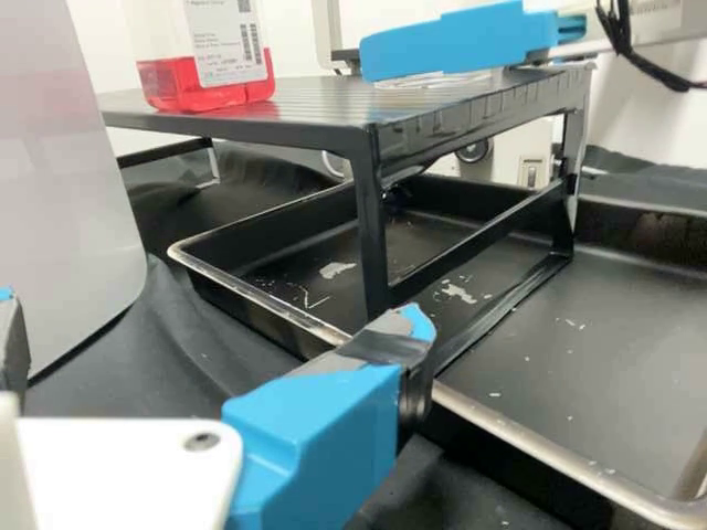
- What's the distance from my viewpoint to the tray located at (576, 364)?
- Looks like 290 millimeters.
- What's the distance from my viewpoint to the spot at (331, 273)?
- Looks like 427 millimeters.
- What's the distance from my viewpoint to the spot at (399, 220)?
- Looks like 528 millimeters.
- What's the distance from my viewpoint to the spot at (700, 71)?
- Looks like 569 millimeters.
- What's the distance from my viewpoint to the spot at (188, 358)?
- Looks like 292 millimeters.
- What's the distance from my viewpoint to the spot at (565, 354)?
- Looks like 299 millimeters.
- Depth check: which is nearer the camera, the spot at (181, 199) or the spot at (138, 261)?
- The spot at (138, 261) is nearer.
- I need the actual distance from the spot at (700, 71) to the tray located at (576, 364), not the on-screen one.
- Around 477 millimeters, point to point.
